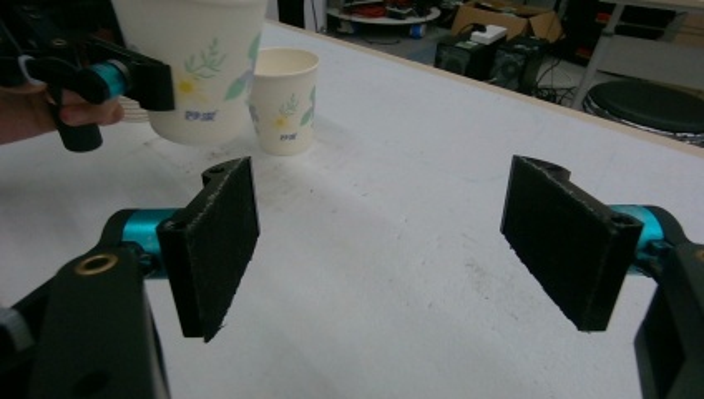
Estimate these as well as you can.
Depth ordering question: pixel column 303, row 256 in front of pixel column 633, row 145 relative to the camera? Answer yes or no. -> Yes
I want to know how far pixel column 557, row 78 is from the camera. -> 84.0 inches
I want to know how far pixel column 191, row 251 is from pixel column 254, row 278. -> 6.6 inches
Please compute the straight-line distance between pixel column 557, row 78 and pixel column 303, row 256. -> 94.3 inches
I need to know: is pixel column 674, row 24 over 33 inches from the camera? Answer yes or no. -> Yes
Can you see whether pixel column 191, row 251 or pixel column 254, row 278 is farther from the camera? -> Pixel column 254, row 278
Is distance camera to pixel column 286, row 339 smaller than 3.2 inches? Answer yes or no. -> No
